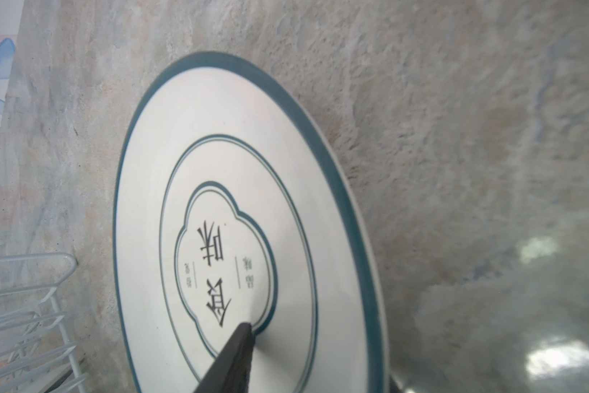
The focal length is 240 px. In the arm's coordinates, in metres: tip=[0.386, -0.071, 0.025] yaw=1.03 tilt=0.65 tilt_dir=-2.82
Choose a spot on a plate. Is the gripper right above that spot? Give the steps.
Plate: at (242, 242)
Spot straight below the gripper: (294, 336)
Error right in the image ≈ -0.024 m
Error up in the image ≈ 0.032 m
Image right, in the arm's axes = (cos(yaw), sin(yaw)) = (cos(1.03), sin(1.03)) = (0.515, 0.857)
Image up, in the arm's axes = (-sin(yaw), cos(yaw)) = (-0.857, 0.515)
Move = error right × image right + error up × image up = -0.024 × (0.515, 0.857) + 0.032 × (-0.857, 0.515) = (-0.040, -0.004) m
Target = tip + move = (0.386, -0.071) + (-0.040, -0.004) = (0.346, -0.075) m
Distance to move = √((-0.040)² + (-0.004)²) = 0.040 m
Lined up (within 0.02 m)? 0.040 ≥ 0.02, so no
